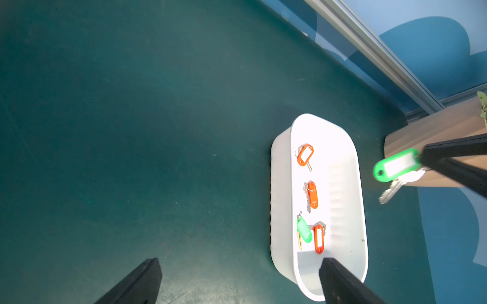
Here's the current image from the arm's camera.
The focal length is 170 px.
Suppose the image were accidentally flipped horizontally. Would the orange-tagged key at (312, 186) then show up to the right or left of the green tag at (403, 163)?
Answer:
right
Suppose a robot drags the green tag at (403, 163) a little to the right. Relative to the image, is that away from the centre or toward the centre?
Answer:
away from the centre
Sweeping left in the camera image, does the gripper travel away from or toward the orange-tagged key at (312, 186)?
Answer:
away from
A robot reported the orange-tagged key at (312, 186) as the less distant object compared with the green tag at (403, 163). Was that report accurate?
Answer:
no
